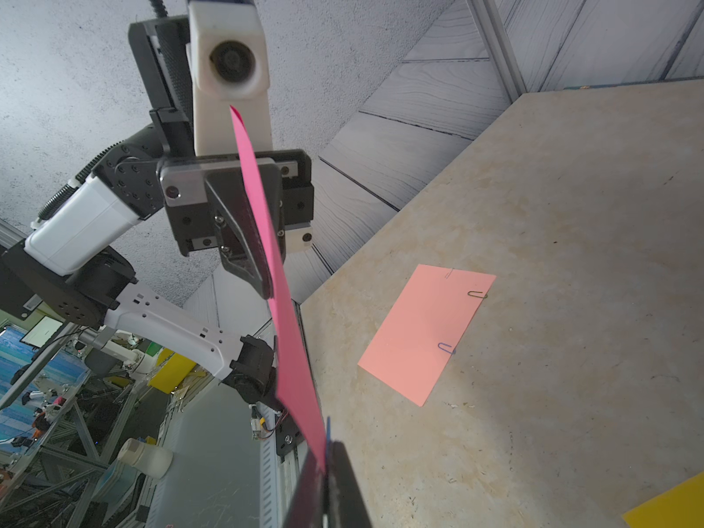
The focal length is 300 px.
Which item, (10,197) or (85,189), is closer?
(85,189)

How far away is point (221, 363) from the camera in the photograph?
1.459ft

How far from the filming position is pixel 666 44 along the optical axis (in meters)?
0.47

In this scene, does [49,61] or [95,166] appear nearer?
[95,166]

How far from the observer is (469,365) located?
1.253 feet

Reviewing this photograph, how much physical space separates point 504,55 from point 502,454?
716mm

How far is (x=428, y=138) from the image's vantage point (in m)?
0.70

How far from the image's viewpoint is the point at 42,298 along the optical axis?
0.35m

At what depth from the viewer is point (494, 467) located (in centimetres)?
30.0

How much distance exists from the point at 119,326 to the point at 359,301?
0.41 m

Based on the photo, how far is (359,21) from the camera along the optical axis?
592 millimetres

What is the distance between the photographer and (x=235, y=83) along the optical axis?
5.83 inches

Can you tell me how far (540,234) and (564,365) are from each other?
7.25 inches

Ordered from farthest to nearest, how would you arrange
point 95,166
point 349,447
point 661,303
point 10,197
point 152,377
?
point 152,377
point 10,197
point 349,447
point 661,303
point 95,166

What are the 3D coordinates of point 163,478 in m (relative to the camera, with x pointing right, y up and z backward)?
(-0.457, -0.486, -0.657)

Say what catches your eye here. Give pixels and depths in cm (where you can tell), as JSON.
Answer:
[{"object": "dark clip", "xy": [477, 294], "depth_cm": 44.0}, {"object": "blue clip", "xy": [327, 427]}]

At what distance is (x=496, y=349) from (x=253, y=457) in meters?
0.45

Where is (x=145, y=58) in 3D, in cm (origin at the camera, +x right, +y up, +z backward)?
(-14.8, 13.6, -20.8)
